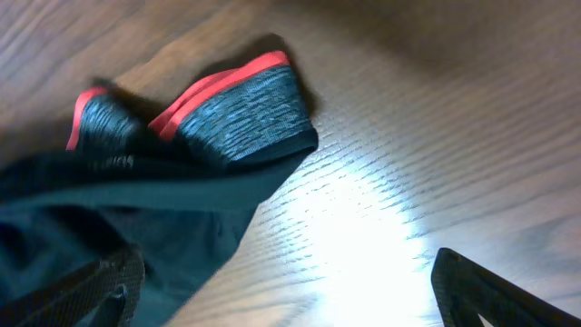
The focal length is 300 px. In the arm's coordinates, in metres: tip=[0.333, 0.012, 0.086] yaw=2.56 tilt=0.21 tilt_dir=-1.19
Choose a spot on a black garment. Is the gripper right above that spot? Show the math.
Black garment: at (140, 190)
Where the gripper would land: (315, 171)
Offset right in the picture ≈ -0.093 m
Offset up in the picture ≈ -0.002 m
Picture right, in the arm's axes = (cos(yaw), sin(yaw)) = (cos(2.56), sin(2.56)) = (-0.836, 0.549)
Picture up, in the arm's axes = (-sin(yaw), cos(yaw)) = (-0.549, -0.836)
Move = offset right * picture right + offset up * picture up = -0.093 * (-0.836, 0.549) + (-0.002) * (-0.549, -0.836) = (0.079, -0.049) m
Target = tip + move = (0.333, 0.012) + (0.079, -0.049) = (0.412, -0.037) m
Distance to move = sqrt(0.079^2 + (-0.049)^2) = 0.093 m
Lined up (within 0.02 m)? 0.093 >= 0.02, so no
